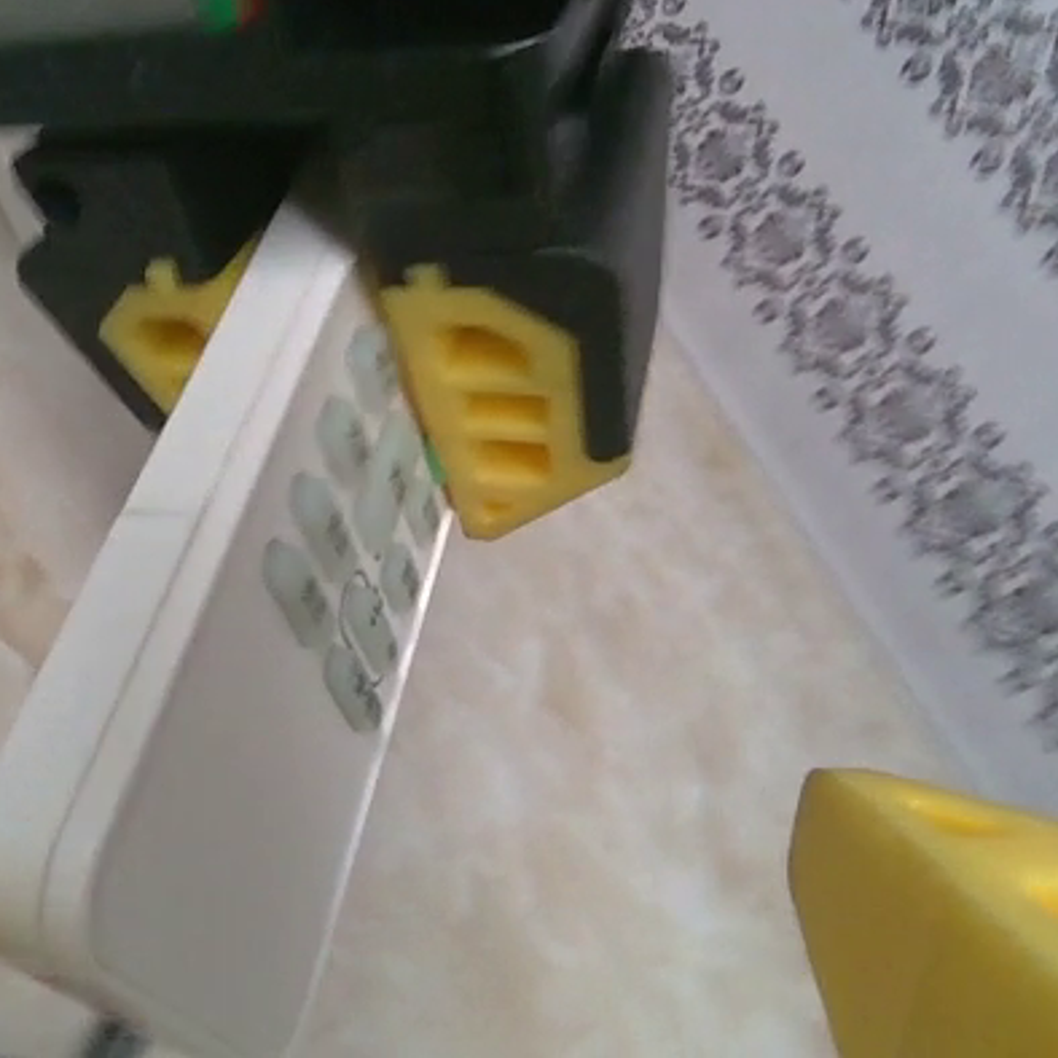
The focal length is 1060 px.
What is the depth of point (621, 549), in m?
0.462
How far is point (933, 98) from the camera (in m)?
0.540
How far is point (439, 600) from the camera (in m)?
0.374
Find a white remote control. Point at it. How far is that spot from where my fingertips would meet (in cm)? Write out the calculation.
Where the fingertips would meet: at (383, 824), depth ≈ 9.3 cm
White remote control: at (243, 656), depth ≈ 9.4 cm
Forward = object depth - fingertip depth = 9.4 - 9.3 = 0.1 cm
Right of the fingertips ≈ -1.2 cm
Down from the fingertips ≈ -1.5 cm
Distance = sqrt(forward^2 + right^2 + down^2) = sqrt(0.1^2 + (-1.2)^2 + (-1.5)^2) = 1.9 cm
